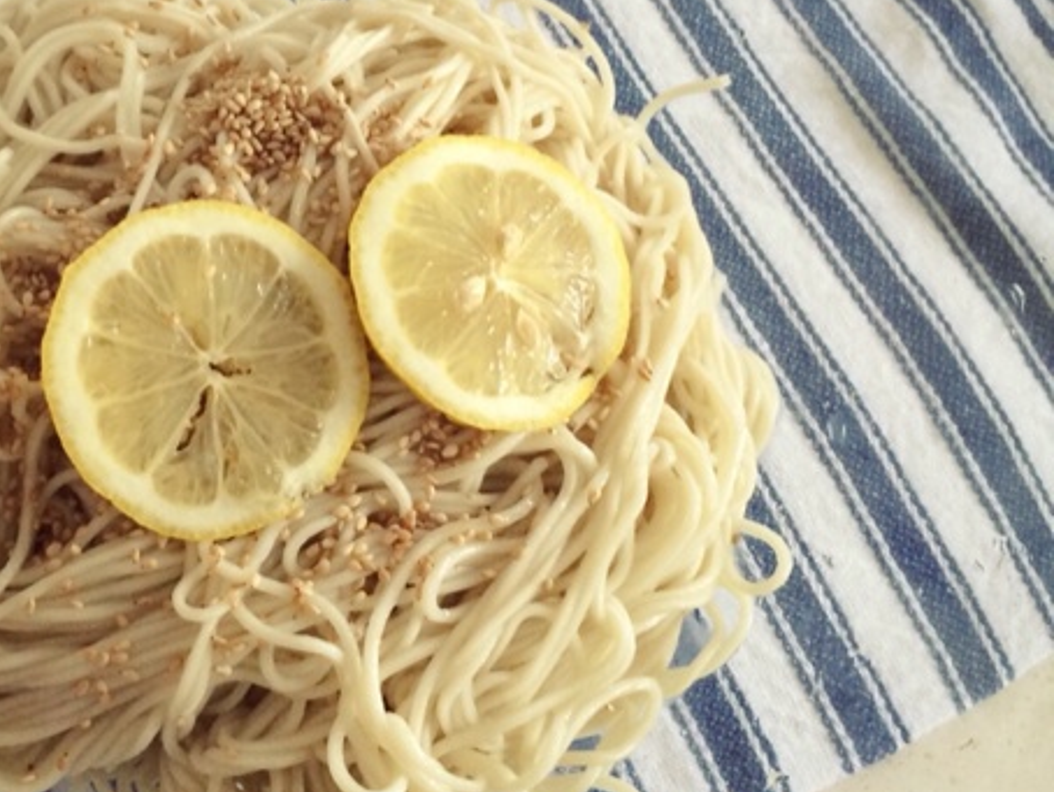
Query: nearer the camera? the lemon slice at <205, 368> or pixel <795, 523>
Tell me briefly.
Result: The lemon slice at <205, 368> is the nearer one.
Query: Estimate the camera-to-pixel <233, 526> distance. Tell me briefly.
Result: Somewhere near 41.0 cm.
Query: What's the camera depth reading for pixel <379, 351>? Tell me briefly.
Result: About 41.2 cm.
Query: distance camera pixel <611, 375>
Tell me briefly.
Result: The camera is 43.3 cm from pixel <611, 375>.
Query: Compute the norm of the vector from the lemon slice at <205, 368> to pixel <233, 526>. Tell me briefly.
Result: ~2.7 cm
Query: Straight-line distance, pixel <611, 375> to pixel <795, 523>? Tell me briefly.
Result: Looks like 6.7 cm.
